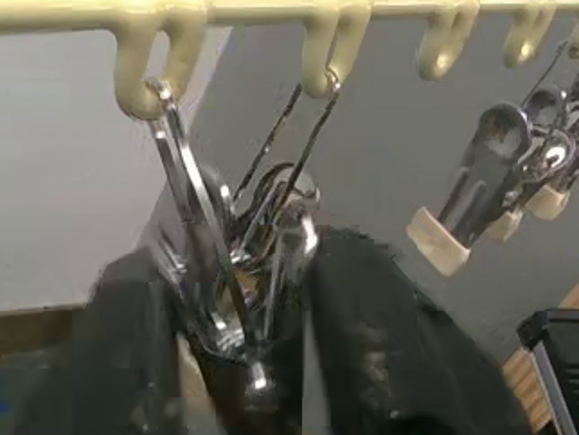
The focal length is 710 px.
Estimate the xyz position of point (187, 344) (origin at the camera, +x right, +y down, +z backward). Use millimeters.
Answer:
(-13, 16, -88)

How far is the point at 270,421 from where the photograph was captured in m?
0.086

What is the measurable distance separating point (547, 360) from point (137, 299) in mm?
122

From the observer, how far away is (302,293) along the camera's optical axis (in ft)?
0.286

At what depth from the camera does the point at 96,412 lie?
69mm

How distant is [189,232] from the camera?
0.307ft

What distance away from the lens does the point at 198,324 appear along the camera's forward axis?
0.092 meters

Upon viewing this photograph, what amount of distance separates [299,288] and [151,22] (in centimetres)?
3.8

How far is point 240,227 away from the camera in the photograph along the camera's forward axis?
9.9 centimetres

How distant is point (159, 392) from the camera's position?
7.1 cm

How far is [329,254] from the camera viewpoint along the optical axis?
9.1 cm

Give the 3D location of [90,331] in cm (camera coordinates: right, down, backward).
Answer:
(-2.3, 1.3, -8.0)

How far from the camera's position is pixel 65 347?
0.078 meters

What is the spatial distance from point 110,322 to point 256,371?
2.0 centimetres

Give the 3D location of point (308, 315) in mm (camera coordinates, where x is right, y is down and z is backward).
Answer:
(2, 12, -86)
